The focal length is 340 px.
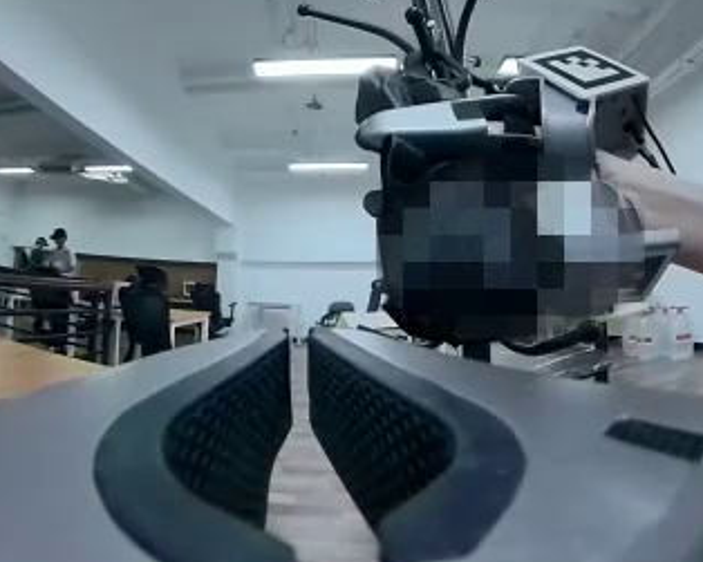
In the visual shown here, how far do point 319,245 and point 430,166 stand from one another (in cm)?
572.6

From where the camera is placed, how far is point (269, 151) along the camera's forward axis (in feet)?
17.056

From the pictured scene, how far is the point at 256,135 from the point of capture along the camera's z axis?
4.724 meters

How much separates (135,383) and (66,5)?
9.582 feet

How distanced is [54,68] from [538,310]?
2.690m

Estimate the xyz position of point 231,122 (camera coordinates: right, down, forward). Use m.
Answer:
(-1.723, -2.231, 4.275)

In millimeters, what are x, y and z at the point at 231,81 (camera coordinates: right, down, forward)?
(-1421, -2328, 3366)

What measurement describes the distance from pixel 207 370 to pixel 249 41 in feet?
12.416

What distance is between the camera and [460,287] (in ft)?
0.639

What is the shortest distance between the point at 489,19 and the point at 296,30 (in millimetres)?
2057

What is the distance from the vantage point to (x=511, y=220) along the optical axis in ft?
0.585

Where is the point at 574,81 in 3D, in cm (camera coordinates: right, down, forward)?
(14.0, -10.7, 16.5)

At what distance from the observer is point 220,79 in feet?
10.892

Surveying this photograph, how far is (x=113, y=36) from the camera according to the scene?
1.939 metres

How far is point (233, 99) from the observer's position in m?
3.745

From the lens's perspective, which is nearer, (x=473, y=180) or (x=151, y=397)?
(x=151, y=397)

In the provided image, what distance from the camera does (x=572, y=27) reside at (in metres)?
2.771

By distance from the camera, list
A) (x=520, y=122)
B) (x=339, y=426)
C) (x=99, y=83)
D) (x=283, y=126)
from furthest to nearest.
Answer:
1. (x=283, y=126)
2. (x=99, y=83)
3. (x=520, y=122)
4. (x=339, y=426)

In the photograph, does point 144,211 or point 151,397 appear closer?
point 151,397

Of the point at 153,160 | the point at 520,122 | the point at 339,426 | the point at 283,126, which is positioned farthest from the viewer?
the point at 283,126

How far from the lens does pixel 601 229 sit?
0.158 m

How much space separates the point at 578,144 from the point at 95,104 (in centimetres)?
302.7

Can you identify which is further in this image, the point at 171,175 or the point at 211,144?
the point at 211,144
